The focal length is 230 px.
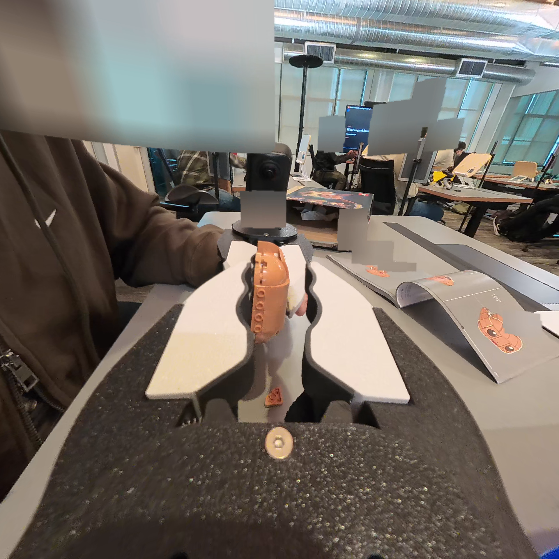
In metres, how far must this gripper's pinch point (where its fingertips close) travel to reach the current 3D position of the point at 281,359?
0.15

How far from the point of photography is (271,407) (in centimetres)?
20.8

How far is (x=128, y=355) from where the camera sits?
0.237ft

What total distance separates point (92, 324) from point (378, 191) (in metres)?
2.49

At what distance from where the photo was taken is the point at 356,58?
15.465 feet

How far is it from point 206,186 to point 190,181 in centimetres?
14.8

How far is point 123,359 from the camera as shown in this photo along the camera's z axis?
0.232 ft

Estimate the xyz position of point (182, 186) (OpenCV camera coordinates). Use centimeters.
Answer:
(-24.1, -23.0, 58.2)

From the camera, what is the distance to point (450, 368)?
255mm

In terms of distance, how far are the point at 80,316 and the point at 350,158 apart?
462.4cm

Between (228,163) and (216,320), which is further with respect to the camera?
(228,163)

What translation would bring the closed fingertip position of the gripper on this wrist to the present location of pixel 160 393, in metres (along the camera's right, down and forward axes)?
(-0.031, 0.039, -0.082)

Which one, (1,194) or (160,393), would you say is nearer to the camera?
(160,393)

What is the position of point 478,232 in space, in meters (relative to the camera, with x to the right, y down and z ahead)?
(2.954, -0.694, 3.482)

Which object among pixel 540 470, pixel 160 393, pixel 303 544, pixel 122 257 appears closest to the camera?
pixel 303 544

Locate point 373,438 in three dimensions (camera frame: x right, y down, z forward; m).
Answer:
(0.020, 0.034, 0.051)

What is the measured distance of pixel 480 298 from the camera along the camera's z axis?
0.996ft

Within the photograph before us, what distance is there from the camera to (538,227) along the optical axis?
3050mm

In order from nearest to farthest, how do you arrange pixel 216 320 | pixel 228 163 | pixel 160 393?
1. pixel 160 393
2. pixel 216 320
3. pixel 228 163

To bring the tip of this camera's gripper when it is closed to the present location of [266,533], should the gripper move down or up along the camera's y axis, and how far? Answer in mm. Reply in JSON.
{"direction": "down", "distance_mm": 51}

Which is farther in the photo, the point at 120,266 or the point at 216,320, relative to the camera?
the point at 120,266

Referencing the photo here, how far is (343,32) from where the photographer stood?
3.88 m

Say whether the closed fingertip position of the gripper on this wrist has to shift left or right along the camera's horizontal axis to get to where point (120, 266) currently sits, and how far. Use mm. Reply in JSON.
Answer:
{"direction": "left", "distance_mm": 254}

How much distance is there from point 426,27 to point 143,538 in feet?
20.13

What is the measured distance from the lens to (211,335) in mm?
80

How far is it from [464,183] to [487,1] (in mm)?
3109

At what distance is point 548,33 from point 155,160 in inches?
260.97
